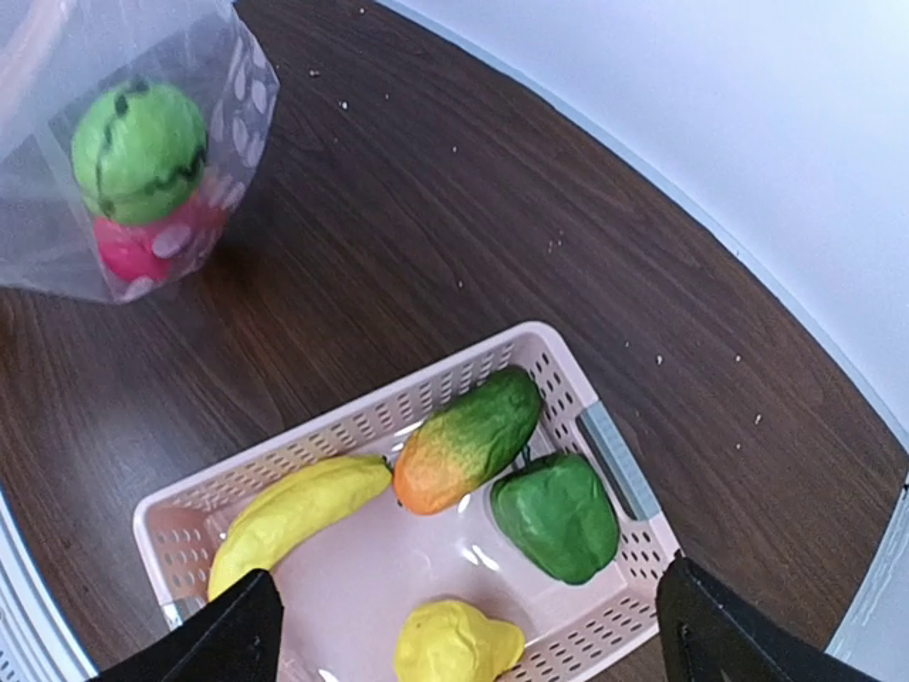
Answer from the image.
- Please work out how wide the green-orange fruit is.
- 5.5 centimeters.
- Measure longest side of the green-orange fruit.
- 11.7 centimeters.
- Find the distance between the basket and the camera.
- 28.3 centimeters.
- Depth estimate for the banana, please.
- 26.1 centimeters.
